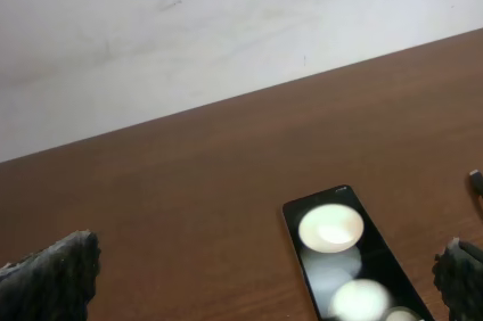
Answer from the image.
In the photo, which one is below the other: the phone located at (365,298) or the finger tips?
the phone located at (365,298)
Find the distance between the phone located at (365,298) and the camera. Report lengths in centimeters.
25.9 centimeters
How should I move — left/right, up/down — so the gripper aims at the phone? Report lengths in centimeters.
6.3 centimeters right, then 15.0 centimeters down
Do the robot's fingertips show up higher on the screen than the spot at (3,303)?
yes
